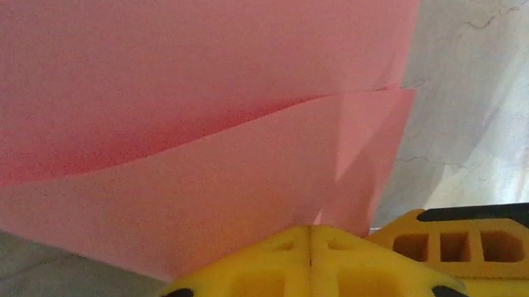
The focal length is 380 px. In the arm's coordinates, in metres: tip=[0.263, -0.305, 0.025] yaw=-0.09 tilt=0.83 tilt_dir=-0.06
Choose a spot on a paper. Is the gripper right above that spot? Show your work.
Paper: pixel (159, 215)
Spot straight below the gripper: (291, 234)
Error right in the image: about -0.032 m
Error up in the image: about 0.029 m
Image right, in the arm's axes = (cos(yaw), sin(yaw)) = (cos(-0.09), sin(-0.09)) = (0.996, -0.090)
Image up, in the arm's axes = (-sin(yaw), cos(yaw)) = (0.090, 0.996)
Move = error right * image right + error up * image up = -0.032 * (0.996, -0.090) + 0.029 * (0.090, 0.996) = (-0.029, 0.032) m
New position = tip + move = (0.263, -0.305) + (-0.029, 0.032) = (0.234, -0.273) m
Length of the move = sqrt((-0.029)^2 + 0.032^2) = 0.043 m
Lined up (within 0.02 m)? 0.043 >= 0.02, so no
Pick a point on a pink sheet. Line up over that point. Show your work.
Pink sheet: pixel (185, 2)
Spot straight below the gripper: (291, 234)
Error right in the image: about -0.021 m
Error up in the image: about 0.060 m
Image right, in the arm's axes = (cos(yaw), sin(yaw)) = (cos(-0.09), sin(-0.09)) = (0.996, -0.090)
Image up, in the arm's axes = (-sin(yaw), cos(yaw)) = (0.090, 0.996)
Move = error right * image right + error up * image up = -0.021 * (0.996, -0.090) + 0.060 * (0.090, 0.996) = (-0.016, 0.062) m
New position = tip + move = (0.263, -0.305) + (-0.016, 0.062) = (0.247, -0.243) m
Length of the move = sqrt((-0.016)^2 + 0.062^2) = 0.064 m
Lined up already (within 0.02 m)? 0.064 >= 0.02, so no
